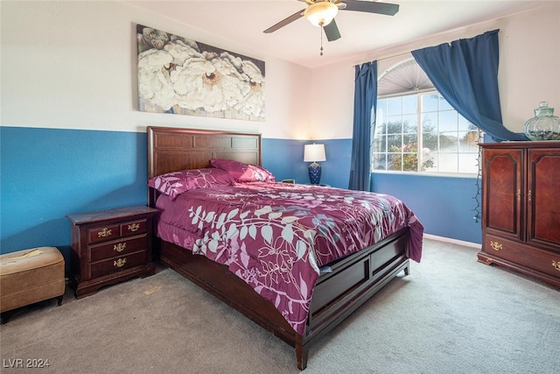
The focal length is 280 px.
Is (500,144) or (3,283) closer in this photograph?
(3,283)

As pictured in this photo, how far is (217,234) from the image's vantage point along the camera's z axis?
2156mm

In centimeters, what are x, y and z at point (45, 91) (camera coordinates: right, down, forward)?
(-212, -86, 255)

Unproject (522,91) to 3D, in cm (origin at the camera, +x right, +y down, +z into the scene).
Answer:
(276, -109, 322)

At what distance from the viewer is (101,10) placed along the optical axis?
2828 mm

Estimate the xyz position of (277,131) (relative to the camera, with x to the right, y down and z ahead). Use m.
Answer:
(-0.04, -0.92, 4.73)

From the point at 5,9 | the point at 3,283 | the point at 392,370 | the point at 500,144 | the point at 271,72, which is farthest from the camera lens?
the point at 271,72

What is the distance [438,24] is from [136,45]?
11.6 ft

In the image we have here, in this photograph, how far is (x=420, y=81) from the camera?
4.08 meters

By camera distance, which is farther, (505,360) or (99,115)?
(99,115)

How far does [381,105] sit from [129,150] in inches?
146

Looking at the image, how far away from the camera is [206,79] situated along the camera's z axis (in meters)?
3.65

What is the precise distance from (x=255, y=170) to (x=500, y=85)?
314 centimetres

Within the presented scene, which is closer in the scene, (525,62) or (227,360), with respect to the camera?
(227,360)

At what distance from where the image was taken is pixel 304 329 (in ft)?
5.19

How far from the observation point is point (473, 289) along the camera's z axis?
2.52 meters

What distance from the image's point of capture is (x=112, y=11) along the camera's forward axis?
114 inches

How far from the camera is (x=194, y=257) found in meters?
2.50

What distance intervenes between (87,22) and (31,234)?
2068 mm

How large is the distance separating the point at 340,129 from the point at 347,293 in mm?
3438

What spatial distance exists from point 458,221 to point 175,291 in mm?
3568

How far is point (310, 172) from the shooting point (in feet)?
16.4

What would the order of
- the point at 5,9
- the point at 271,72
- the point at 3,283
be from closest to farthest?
the point at 3,283 → the point at 5,9 → the point at 271,72
